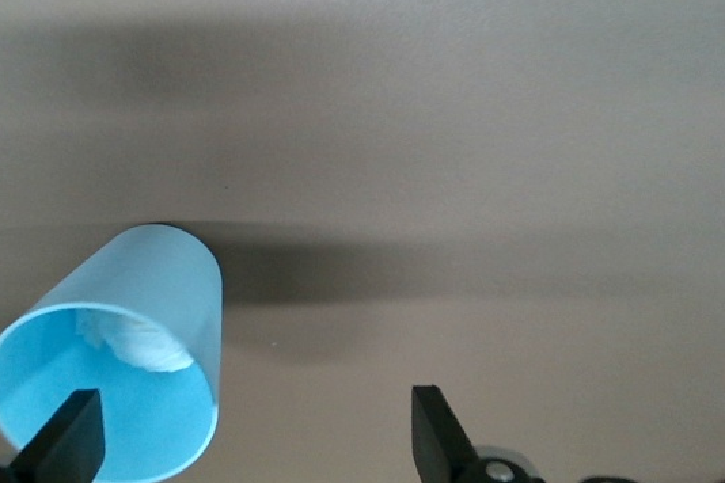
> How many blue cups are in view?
There is one blue cup.
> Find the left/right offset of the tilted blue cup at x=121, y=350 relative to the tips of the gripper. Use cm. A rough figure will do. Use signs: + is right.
-7
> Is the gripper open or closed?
Open.
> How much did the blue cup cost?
Can't tell from the photo.
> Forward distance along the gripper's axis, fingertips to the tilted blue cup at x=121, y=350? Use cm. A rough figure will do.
7
